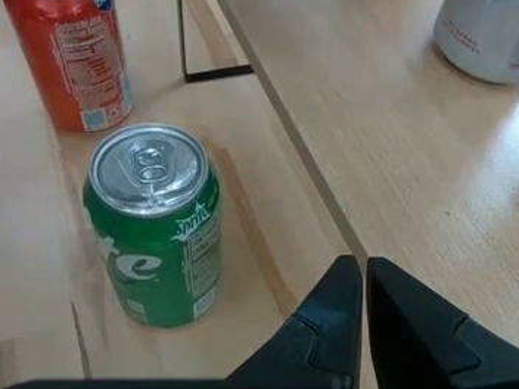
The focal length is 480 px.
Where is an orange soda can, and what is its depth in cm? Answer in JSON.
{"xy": [68, 39], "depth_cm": 30.4}
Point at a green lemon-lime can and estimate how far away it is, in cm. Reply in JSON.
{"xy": [154, 226], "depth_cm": 21.1}
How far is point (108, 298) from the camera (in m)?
0.30
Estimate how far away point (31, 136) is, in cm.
36.8
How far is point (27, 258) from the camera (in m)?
0.31
